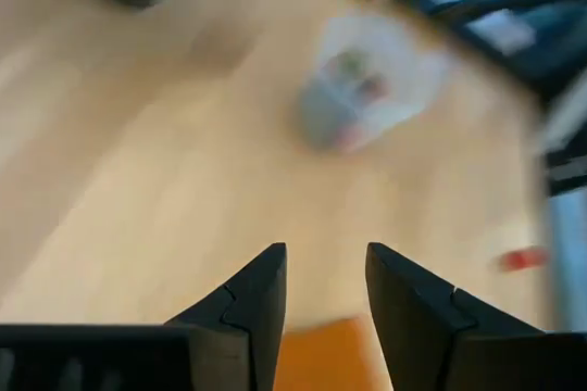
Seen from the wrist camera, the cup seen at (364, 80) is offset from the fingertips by 0.05 metres to the right.
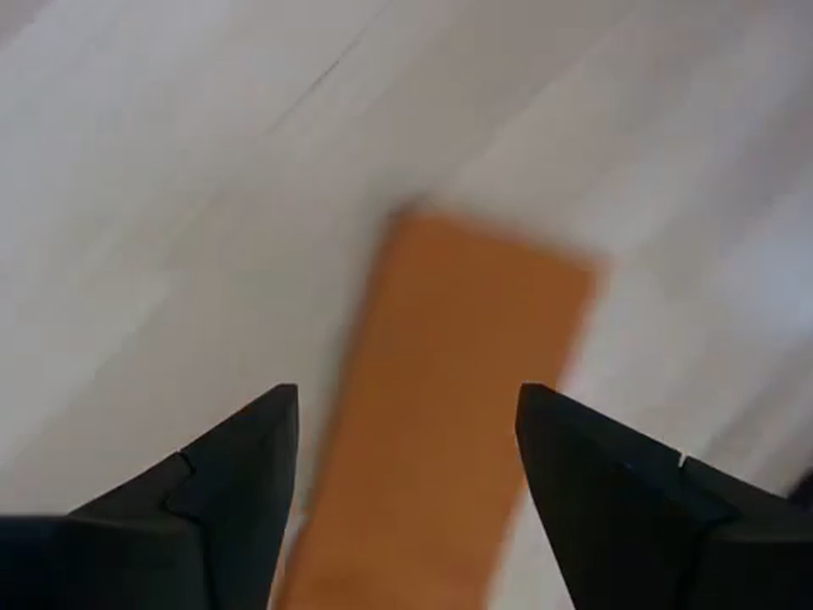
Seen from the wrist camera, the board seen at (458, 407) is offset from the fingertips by 0.04 metres to the right.
